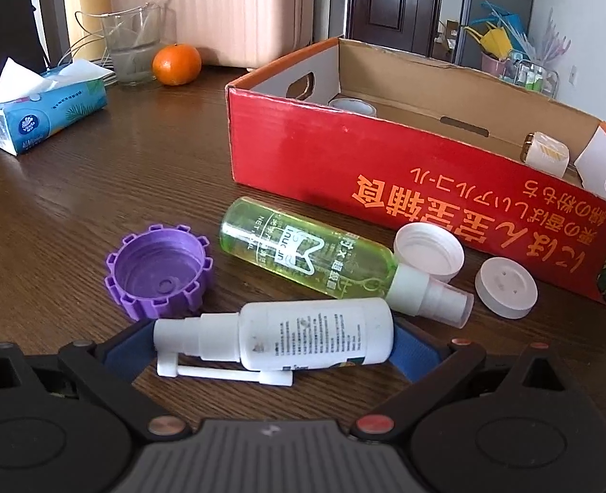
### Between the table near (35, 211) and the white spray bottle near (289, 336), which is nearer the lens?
the white spray bottle

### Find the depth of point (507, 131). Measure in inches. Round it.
13 inches

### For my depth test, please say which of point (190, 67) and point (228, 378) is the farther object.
point (190, 67)

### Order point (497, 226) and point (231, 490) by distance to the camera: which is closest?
point (231, 490)

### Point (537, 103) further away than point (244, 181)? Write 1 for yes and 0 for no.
1

